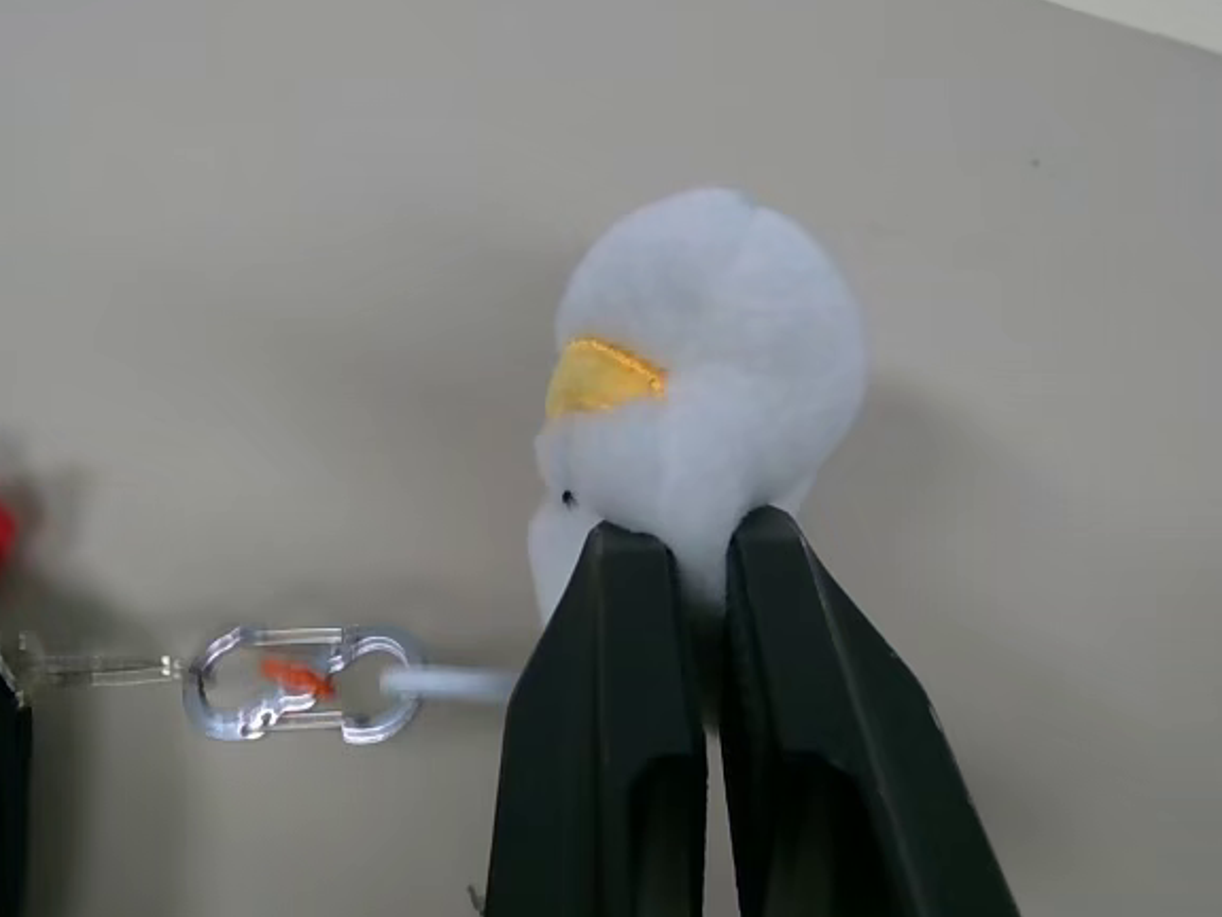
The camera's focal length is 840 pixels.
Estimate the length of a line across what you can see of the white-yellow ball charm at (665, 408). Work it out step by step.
Physical span ≈ 3.6 cm
Opposite edges: (549, 400), (853, 422)
Span in the image = √((853 - 549)² + (422 - 400)²) = 305 px
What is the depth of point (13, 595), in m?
0.152
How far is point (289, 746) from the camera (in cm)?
13.5
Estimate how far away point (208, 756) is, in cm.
13.5
